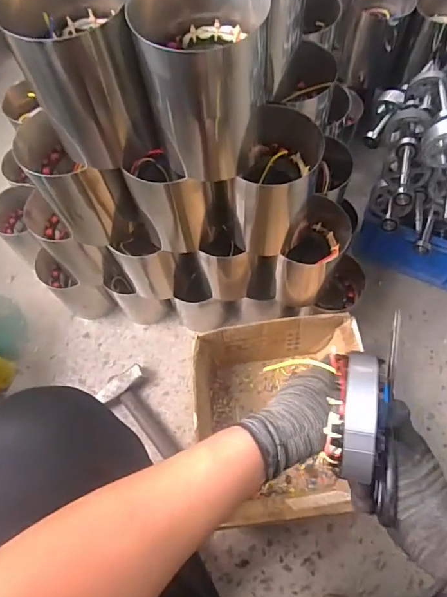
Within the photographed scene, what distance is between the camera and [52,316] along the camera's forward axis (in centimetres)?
92.8

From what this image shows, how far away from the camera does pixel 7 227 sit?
0.91 metres

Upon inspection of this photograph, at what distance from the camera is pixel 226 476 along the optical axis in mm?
359

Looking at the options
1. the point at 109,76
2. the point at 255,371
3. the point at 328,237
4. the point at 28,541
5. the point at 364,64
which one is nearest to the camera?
the point at 28,541

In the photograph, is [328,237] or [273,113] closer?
[273,113]

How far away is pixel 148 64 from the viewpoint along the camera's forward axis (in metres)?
0.37

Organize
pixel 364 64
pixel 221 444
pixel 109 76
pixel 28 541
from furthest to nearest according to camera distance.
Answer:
1. pixel 364 64
2. pixel 109 76
3. pixel 221 444
4. pixel 28 541

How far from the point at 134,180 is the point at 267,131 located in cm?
19.7

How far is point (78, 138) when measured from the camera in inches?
18.96

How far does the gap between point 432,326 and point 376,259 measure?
182 mm

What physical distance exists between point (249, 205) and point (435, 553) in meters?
0.41

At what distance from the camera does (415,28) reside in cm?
84.0

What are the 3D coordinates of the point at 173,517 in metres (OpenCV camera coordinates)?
(-0.037, 0.161, 0.330)

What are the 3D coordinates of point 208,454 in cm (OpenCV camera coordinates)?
(-1.2, 12.8, 36.5)

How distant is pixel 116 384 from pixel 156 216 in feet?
1.27

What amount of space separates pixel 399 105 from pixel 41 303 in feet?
2.65

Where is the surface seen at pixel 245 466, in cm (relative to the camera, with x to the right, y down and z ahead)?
(1.8, 13.9, 36.9)

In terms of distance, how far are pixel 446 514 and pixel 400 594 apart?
0.46 meters

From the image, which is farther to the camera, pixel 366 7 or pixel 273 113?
pixel 366 7

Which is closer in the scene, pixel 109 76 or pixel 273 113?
pixel 109 76

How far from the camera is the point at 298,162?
21.73 inches

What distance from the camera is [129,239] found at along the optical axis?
2.315ft

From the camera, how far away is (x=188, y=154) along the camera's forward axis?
47.7cm
